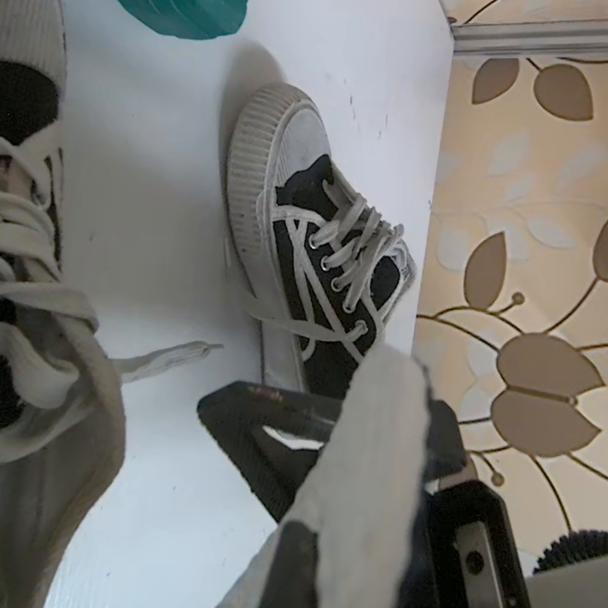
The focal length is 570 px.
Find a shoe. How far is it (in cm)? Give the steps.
Location: (327, 262)
Edge pixels: (239, 257), (384, 221)
Span in the image = √((384 - 239)² + (257 - 221)²) = 149 px
Physical span ≈ 9.9 cm
Depth = focal length · physical span / span in the image = 570 · 9.9 / 149 = 37.9 cm
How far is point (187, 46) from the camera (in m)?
0.307
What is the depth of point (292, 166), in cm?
34.9
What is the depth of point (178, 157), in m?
0.308
